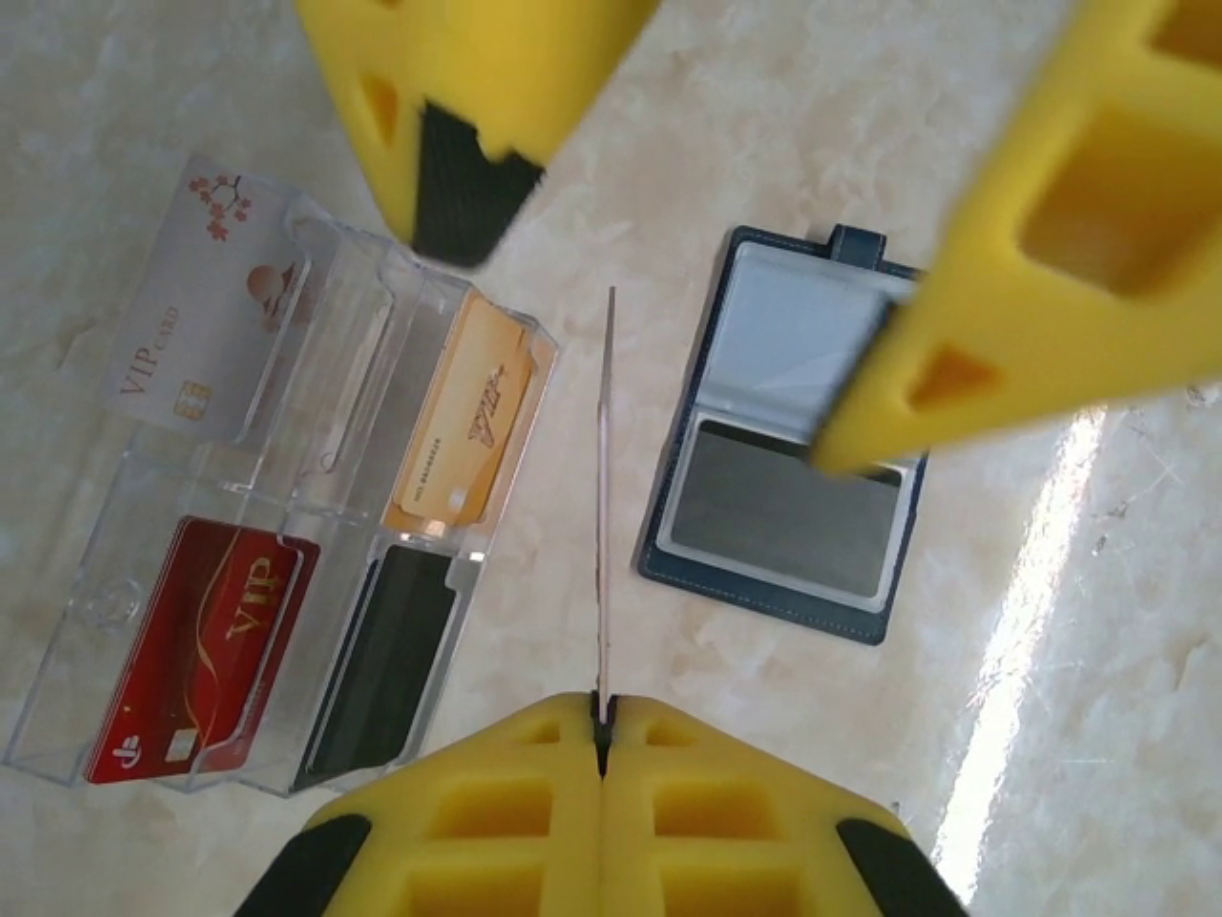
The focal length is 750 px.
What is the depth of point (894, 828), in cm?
6.3
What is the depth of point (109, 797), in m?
0.319
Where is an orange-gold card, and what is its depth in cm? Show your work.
Location: (455, 449)
Edge pixels: (431, 521), (505, 314)
Apparent size = √((505 − 431)² + (521 − 314)²) = 220 px
True size ≈ 8.6 cm
Depth = focal length × true size ÷ apparent size = 750 × 8.6 ÷ 220 = 29.3 cm
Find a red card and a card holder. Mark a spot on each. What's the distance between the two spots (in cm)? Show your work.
Red card: at (231, 587), depth ≈ 25.1 cm
Card holder: at (753, 530), depth ≈ 30.6 cm
Offset in the image plane ≈ 18.7 cm
Depth offset = 30.6 − 25.1 = 5.5 cm
Straight-line distance = √(offset in the image plane² + depth offset²) = √(18.7² + 5.5²) = 19.5 cm
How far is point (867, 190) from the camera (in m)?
0.331
